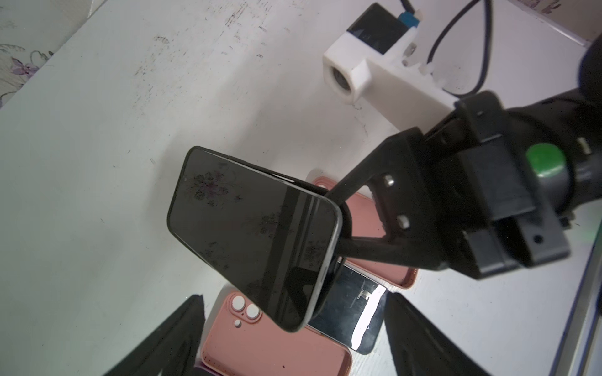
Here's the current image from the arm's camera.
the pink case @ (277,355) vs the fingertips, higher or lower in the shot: lower
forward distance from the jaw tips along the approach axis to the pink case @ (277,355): 6.3 centimetres
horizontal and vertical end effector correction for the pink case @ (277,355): 2.2 centimetres to the left, 16.7 centimetres down
